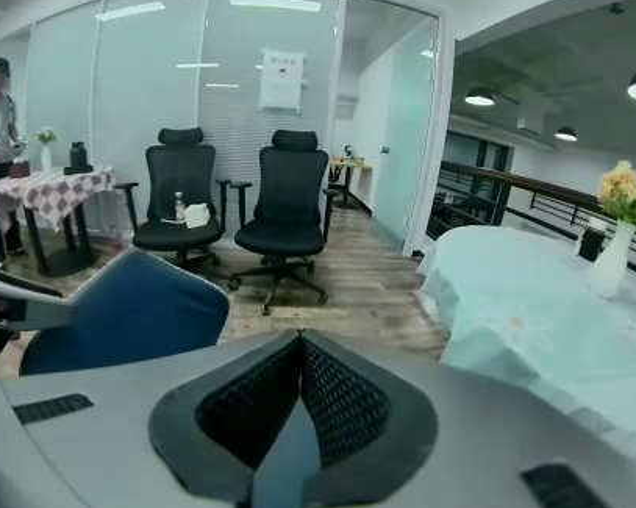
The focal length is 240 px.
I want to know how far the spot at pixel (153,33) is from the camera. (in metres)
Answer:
1.1 metres
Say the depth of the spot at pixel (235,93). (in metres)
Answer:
1.5 metres
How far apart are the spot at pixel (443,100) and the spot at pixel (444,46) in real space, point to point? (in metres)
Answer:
0.5 metres
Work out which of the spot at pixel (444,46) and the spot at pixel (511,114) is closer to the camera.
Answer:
The spot at pixel (444,46)
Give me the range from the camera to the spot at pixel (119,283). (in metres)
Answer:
0.3 metres
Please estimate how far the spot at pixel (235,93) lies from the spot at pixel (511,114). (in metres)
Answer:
5.4 metres
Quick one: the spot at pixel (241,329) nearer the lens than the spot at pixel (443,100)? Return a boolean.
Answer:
True
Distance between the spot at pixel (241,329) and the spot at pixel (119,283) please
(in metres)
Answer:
1.1 metres
